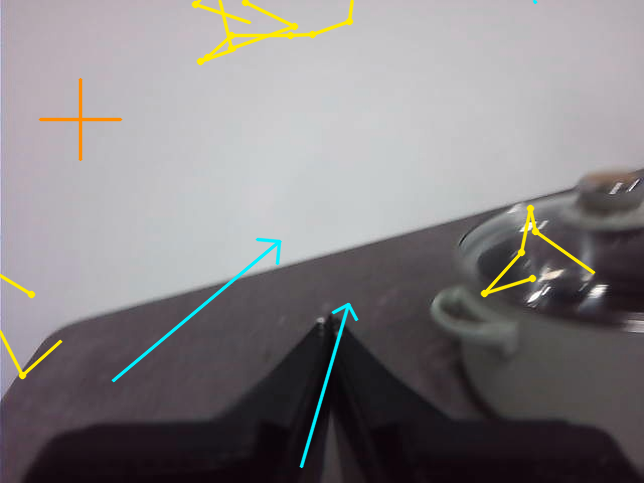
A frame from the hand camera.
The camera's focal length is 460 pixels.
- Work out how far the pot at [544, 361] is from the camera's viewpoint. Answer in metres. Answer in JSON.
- {"result_m": 0.310}
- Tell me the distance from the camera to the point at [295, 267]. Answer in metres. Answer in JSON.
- {"result_m": 0.817}
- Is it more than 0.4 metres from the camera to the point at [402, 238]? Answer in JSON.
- {"result": true}
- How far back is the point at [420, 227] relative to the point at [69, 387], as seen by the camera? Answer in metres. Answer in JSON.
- {"result_m": 0.291}
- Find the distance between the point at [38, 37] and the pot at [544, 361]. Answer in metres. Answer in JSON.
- {"result_m": 0.735}
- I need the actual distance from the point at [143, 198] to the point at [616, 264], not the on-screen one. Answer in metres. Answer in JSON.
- {"result_m": 0.648}
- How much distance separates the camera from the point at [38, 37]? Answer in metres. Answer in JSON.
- {"result_m": 0.635}
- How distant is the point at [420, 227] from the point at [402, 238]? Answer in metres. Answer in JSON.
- {"result_m": 0.050}
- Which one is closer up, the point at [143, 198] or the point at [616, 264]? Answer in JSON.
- {"result": "point at [616, 264]"}
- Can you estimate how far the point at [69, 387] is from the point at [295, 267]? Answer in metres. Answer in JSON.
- {"result_m": 0.384}
